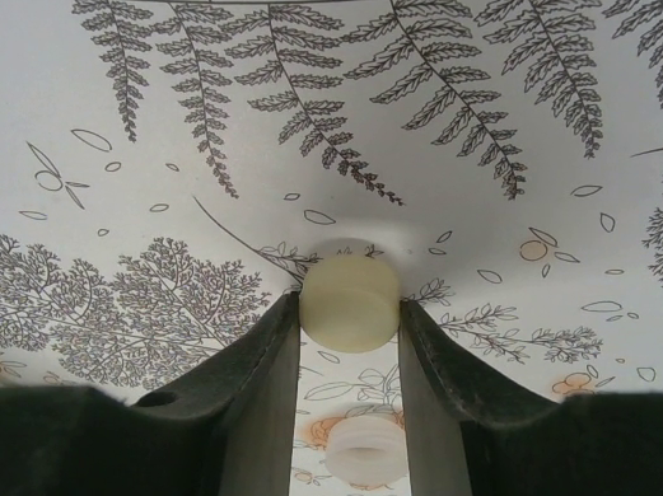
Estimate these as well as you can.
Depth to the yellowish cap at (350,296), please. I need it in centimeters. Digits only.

13.6

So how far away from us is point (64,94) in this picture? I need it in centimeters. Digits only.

12.0

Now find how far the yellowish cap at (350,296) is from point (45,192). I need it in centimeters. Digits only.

8.8

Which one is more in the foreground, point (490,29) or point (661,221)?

point (490,29)

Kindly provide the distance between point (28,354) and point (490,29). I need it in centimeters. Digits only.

19.1

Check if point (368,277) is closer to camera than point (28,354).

Yes.

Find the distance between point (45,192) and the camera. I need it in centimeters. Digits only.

14.0

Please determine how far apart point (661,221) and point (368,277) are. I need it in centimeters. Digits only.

7.7

